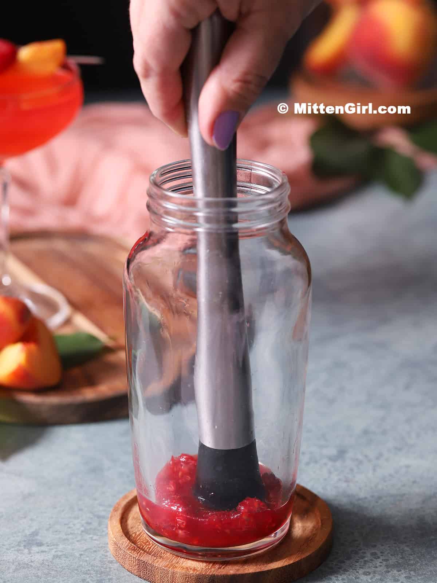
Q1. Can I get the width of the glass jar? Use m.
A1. Probably around 0.08 meters.

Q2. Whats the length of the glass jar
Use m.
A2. That's around 0.18 meters.

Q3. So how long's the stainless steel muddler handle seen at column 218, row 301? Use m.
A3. That's around 0.22 meters.

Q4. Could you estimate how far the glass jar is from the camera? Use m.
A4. The glass jar sits about 0.56 meters away.

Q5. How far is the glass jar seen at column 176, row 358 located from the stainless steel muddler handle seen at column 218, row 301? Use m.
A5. My estimate is 0.04 meters.

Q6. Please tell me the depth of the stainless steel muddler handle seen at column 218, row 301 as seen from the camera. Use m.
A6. The stainless steel muddler handle seen at column 218, row 301 sits about 0.54 meters away.

